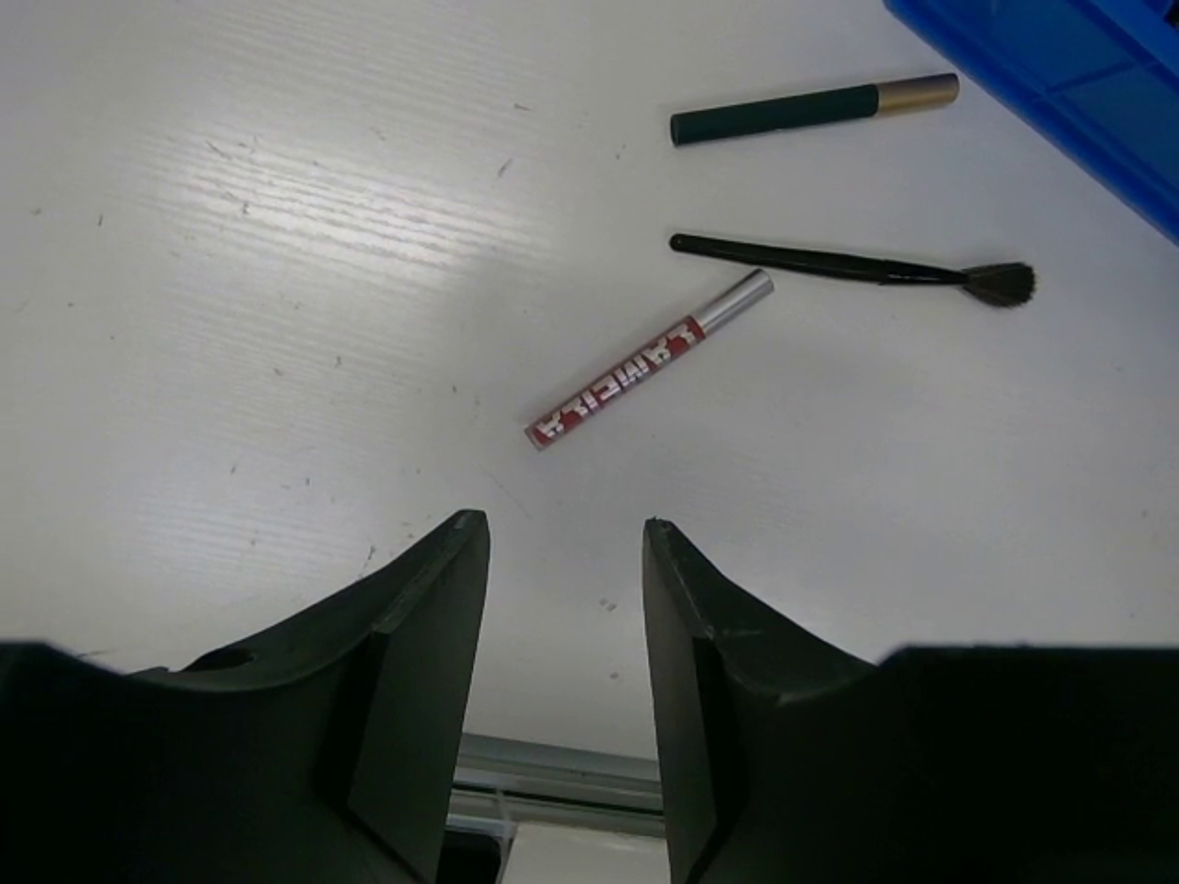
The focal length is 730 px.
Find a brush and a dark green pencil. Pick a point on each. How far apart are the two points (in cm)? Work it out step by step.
Brush: at (1004, 286), depth ≈ 34.1 cm
Dark green pencil: at (898, 96), depth ≈ 31.8 cm
Offset in the image plane ≈ 10.0 cm
Depth offset = 34.1 − 31.8 = 2.3 cm
Total distance = √(offset in the image plane² + depth offset²) = √(10.0² + 2.3²) = 10.3 cm
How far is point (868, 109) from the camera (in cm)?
31.8
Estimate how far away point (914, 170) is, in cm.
33.7
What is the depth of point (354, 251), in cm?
31.0
